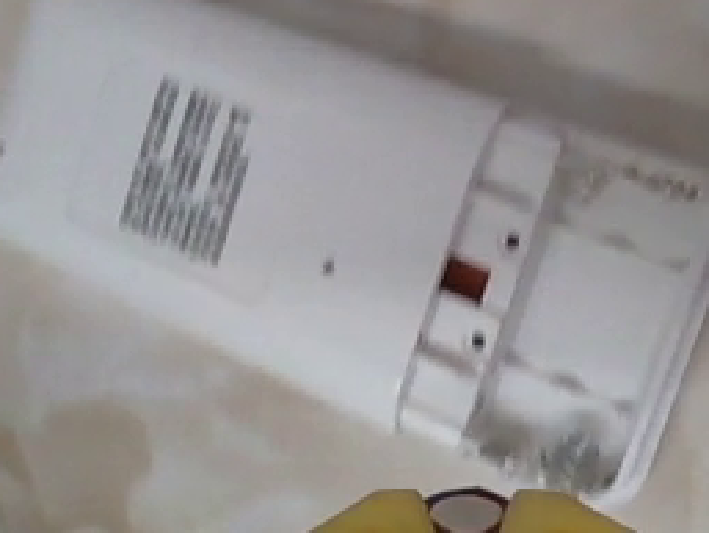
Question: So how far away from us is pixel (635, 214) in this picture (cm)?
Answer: Its depth is about 16.2cm.

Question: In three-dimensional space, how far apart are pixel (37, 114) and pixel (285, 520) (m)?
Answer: roughly 0.082m

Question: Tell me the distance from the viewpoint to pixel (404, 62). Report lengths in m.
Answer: Maybe 0.181m.

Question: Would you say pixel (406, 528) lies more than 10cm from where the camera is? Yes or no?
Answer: No

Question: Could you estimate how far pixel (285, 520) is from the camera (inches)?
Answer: It's roughly 7.7in from the lens.

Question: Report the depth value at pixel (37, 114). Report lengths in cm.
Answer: About 19.2cm.

